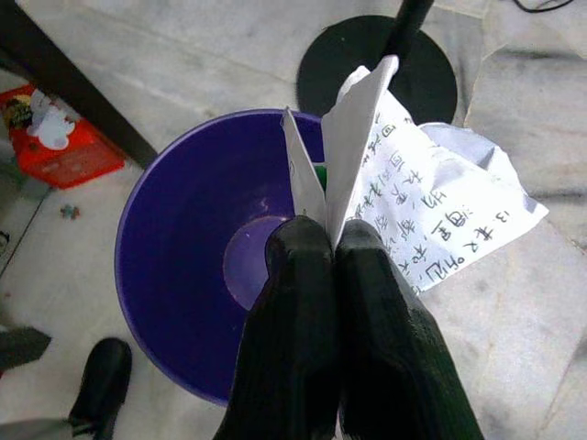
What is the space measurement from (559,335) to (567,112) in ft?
1.344

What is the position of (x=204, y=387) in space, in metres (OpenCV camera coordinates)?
(-0.078, 0.148, 0.319)

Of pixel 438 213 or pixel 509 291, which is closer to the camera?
pixel 438 213

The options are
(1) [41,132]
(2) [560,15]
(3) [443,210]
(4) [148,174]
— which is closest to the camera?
(3) [443,210]

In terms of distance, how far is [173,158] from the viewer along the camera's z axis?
1.148 ft

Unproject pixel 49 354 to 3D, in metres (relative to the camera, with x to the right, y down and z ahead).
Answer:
(-0.403, 0.226, 0.603)

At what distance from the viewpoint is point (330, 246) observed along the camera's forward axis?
84mm

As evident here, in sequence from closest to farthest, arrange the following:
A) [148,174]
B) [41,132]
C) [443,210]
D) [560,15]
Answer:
[443,210] < [148,174] < [41,132] < [560,15]

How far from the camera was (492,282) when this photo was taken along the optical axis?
0.641 m

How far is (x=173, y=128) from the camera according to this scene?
67.4 cm

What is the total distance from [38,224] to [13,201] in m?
0.055

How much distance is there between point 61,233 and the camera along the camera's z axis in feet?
2.097

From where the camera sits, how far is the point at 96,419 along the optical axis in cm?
53.0

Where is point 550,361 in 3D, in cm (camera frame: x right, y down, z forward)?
(43.5, 24.6, 62.6)

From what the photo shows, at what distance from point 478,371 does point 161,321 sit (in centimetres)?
53.5

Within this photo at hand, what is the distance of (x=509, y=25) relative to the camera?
71.3 centimetres

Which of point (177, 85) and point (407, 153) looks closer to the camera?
point (407, 153)

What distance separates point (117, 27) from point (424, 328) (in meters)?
0.827

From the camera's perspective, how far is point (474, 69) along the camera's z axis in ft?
2.291

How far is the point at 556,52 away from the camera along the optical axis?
0.708 meters

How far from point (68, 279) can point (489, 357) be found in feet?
2.386

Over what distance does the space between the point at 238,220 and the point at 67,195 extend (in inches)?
12.51

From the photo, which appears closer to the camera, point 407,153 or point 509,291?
point 407,153
